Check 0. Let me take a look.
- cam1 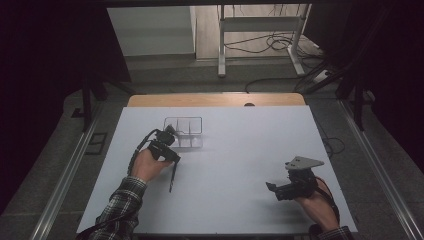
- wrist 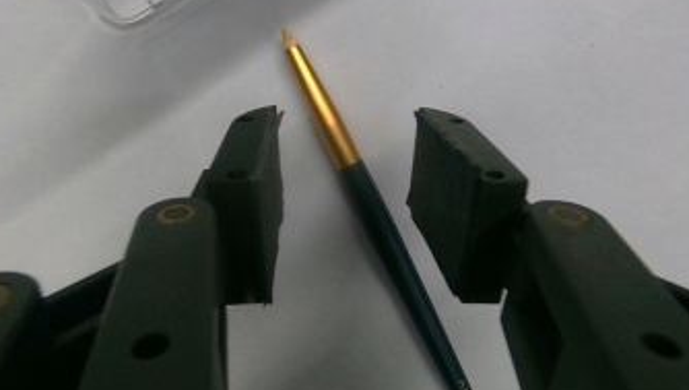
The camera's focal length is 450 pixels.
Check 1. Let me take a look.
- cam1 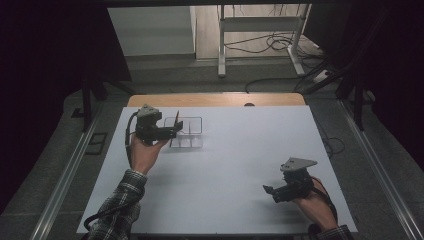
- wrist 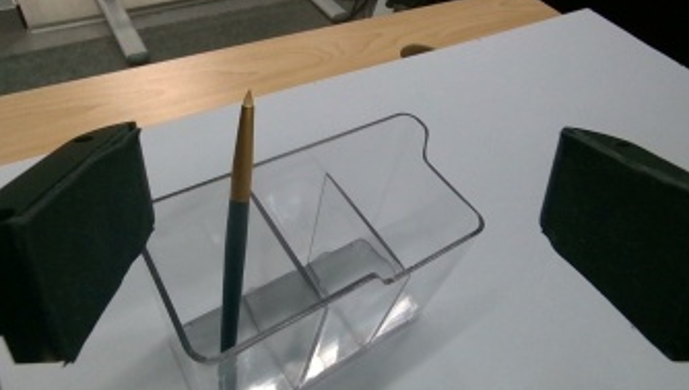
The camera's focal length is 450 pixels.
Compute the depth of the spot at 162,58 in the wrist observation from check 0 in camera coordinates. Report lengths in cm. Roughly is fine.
About 12 cm

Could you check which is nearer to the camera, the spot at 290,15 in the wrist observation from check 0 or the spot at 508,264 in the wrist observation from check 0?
The spot at 508,264 in the wrist observation from check 0

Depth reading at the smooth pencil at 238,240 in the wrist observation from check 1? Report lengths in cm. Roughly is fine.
About 17 cm

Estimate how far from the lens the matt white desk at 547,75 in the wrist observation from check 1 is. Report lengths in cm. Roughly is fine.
About 44 cm

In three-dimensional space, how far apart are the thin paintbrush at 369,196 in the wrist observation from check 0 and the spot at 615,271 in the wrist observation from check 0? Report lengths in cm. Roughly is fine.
About 7 cm

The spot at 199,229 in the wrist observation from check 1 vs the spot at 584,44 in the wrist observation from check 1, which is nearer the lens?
The spot at 199,229 in the wrist observation from check 1

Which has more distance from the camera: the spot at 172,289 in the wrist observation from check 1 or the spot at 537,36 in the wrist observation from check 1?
The spot at 537,36 in the wrist observation from check 1

